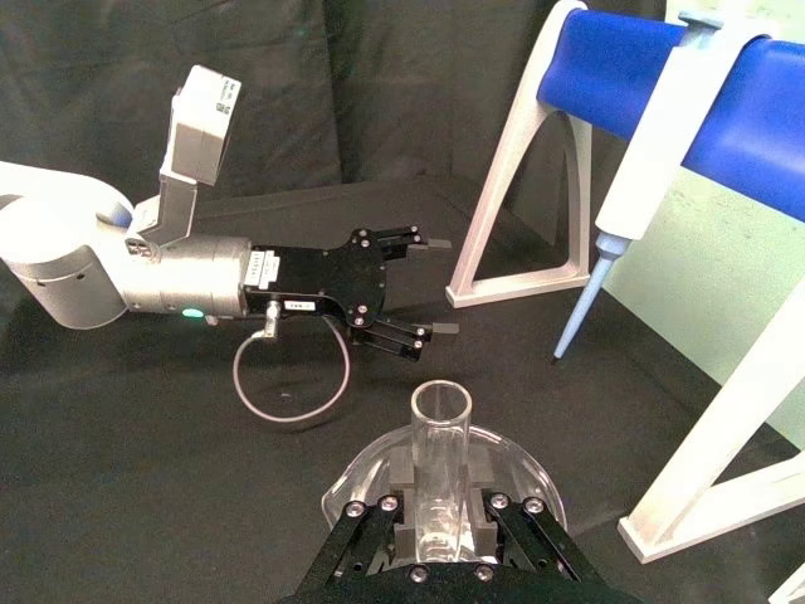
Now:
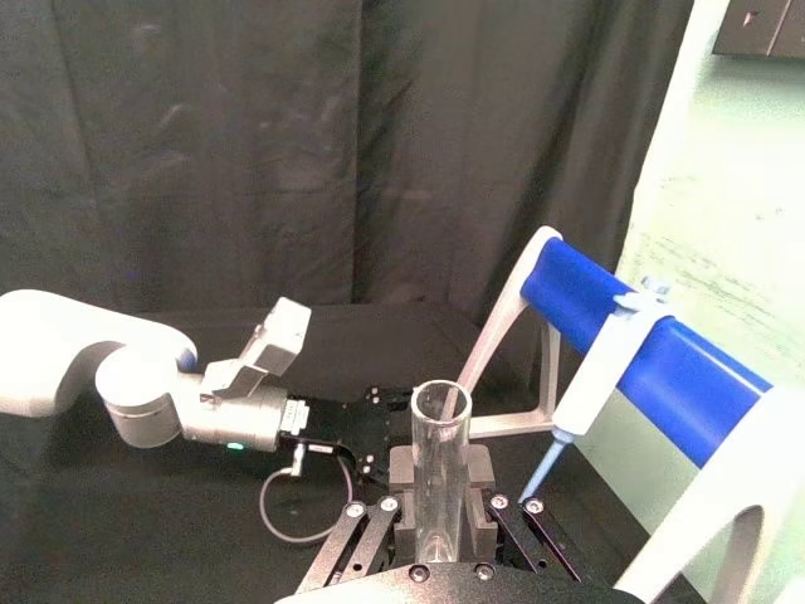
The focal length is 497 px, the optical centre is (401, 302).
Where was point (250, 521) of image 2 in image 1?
[234, 407]
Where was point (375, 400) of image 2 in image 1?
[364, 244]
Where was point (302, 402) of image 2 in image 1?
[270, 252]
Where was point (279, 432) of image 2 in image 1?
[243, 287]
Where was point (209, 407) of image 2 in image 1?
[145, 260]
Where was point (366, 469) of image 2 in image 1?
[359, 322]
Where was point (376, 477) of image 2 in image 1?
[373, 330]
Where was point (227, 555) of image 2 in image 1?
[207, 446]
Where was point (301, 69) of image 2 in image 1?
out of view
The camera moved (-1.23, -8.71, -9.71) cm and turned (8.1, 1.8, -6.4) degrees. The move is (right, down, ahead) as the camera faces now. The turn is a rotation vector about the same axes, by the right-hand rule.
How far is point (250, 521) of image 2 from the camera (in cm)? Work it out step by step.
In image 1: (234, 407)
Lens distortion: small
Without the rotation = (234, 407) rotated by (-8.1, -1.8, 6.4) degrees = (194, 463)
Parallax in y = 463 - 521 = -58 px
Pixels from centre = 463 - 302 = 161 px
Depth = (focal length * move down - pixels from centre * move ahead) / parallax = (497 * (-8.71) - 161 * (-9.71)) / (-58) = (-4328.87 - (-1563.31)) / (-58) = -2765.56 / (-58) = 47.7 cm
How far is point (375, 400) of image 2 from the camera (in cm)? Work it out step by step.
In image 1: (364, 244)
Lens distortion: small
Without the rotation = (364, 244) rotated by (-8.1, -1.8, 6.4) degrees = (351, 310)
Parallax in y = 310 - 400 = -90 px
Pixels from centre = 310 - 302 = 8 px
Depth = (focal length * move down - pixels from centre * move ahead) / parallax = (497 * (-8.71) - 8 * (-9.71)) / (-90) = (-4328.87 - (-77.68)) / (-90) = -4251.19 / (-90) = 47.2 cm
